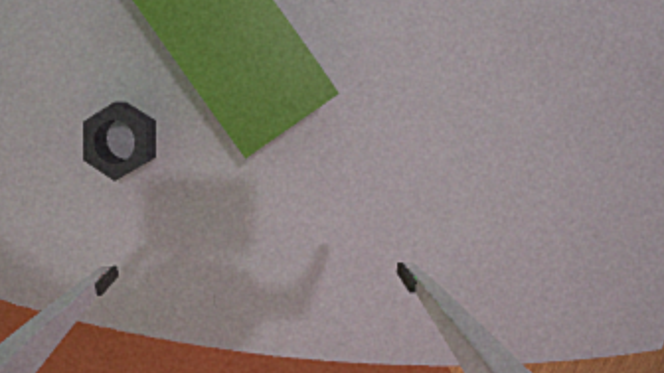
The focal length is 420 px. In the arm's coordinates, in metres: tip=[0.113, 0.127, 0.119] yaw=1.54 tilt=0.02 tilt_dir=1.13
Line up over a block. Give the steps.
Block: at (220, 24)
Going straight down, the gripper lands at: (261, 199)
Offset right in the image ≈ -0.016 m
Offset up in the image ≈ 0.095 m
Image right, in the arm's axes = (cos(yaw), sin(yaw)) = (cos(1.54), sin(1.54)) = (0.031, 1.000)
Image up, in the arm's axes = (-sin(yaw), cos(yaw)) = (-1.000, 0.031)
Move = offset right × image right + offset up × image up = -0.016 × (0.031, 1.000) + 0.095 × (-1.000, 0.031) = (-0.095, -0.013) m
Goal = tip + move = (0.113, 0.127) + (-0.095, -0.013) = (0.018, 0.114) m
Distance to move = √((-0.095)² + (-0.013)²) = 0.096 m
Already lined up (within 0.02 m)? 0.096 ≥ 0.02, so no
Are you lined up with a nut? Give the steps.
Nut: at (99, 143)
Going straight down, the gripper lands at: (261, 199)
Offset right in the image ≈ -0.092 m
Offset up in the image ≈ 0.038 m
Image right, in the arm's axes = (cos(yaw), sin(yaw)) = (cos(1.54), sin(1.54)) = (0.031, 1.000)
Image up, in the arm's axes = (-sin(yaw), cos(yaw)) = (-1.000, 0.031)
Move = offset right × image right + offset up × image up = -0.092 × (0.031, 1.000) + 0.038 × (-1.000, 0.031) = (-0.041, -0.091) m
Goal = tip + move = (0.113, 0.127) + (-0.041, -0.091) = (0.072, 0.036) m
Distance to move = √((-0.041)² + (-0.091)²) = 0.100 m
Lined up (within 0.02 m)? 0.100 ≥ 0.02, so no
